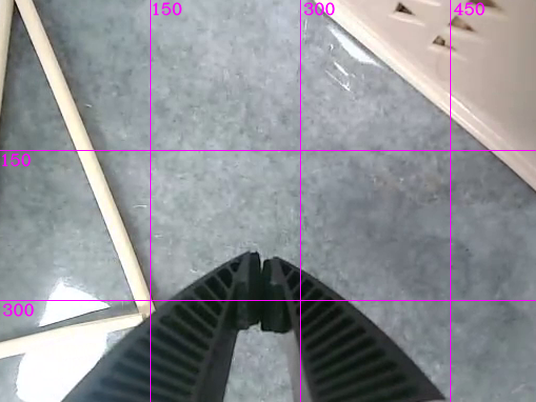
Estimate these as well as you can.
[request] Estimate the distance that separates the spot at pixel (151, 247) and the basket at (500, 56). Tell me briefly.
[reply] About 13.3 centimeters.
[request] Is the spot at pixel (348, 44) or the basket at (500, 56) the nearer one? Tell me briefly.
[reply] The basket at (500, 56), it seems.
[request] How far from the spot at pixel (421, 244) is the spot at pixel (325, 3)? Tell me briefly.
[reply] Straight line: 9.7 centimeters.
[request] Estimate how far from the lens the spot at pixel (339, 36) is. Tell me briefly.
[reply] The spot at pixel (339, 36) sits about 17.8 centimeters away.
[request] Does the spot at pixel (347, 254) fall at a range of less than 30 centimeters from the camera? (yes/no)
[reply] Yes.
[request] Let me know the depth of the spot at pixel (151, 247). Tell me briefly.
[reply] Maybe 18.0 centimeters.
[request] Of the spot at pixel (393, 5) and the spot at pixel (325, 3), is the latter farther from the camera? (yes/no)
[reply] Yes.
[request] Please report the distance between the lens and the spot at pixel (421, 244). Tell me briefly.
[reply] The depth is 17.5 centimeters.
